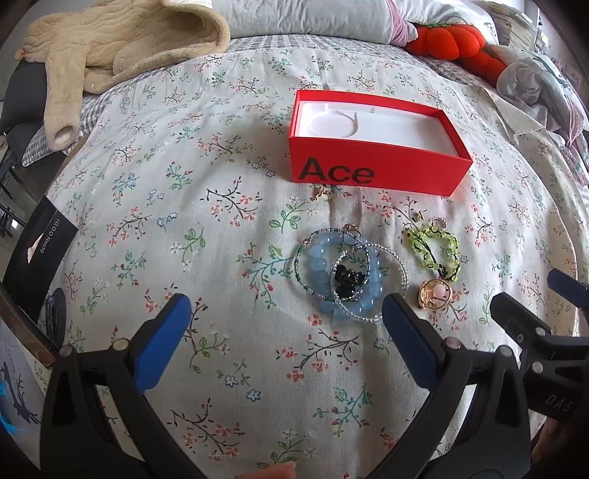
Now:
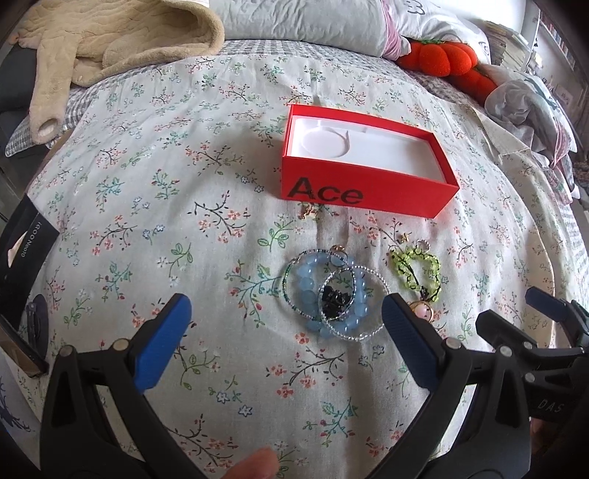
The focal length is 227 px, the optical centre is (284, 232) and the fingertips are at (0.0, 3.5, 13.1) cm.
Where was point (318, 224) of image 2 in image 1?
[331, 205]
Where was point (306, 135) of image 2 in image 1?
[314, 119]
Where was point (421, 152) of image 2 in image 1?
[432, 129]
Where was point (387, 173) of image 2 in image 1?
[397, 148]
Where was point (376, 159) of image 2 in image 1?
[386, 137]
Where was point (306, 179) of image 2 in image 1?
[315, 159]
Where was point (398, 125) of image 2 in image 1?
[407, 103]
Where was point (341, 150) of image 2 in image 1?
[350, 131]
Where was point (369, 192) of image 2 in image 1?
[381, 170]
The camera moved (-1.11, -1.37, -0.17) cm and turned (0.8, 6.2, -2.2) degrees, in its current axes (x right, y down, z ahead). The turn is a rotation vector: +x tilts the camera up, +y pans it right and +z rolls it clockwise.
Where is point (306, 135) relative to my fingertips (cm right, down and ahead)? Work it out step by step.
Same point in image 1: (314, 119)
Lens distortion: too large to triangulate
Estimated depth ~ 22.7 cm
Right of the camera ~ 2.4 cm
Down from the camera ~ -10.4 cm
From the fingertips = (right, down, depth) - fingertips = (2.4, -10.4, 22.7) - (0.0, 3.5, 13.1) = (2.4, -13.9, 9.6) cm
Between the fingers? no
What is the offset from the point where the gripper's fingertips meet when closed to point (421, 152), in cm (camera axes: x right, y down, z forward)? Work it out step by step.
Same point in image 1: (432, 129)
Lens distortion: too large to triangulate
Estimated depth ~ 21.7 cm
Right of the camera ~ 15.9 cm
Down from the camera ~ -9.3 cm
From the fingertips = (right, down, depth) - fingertips = (15.9, -9.3, 21.7) - (0.0, 3.5, 13.1) = (15.9, -12.8, 8.6) cm
Between the fingers? no
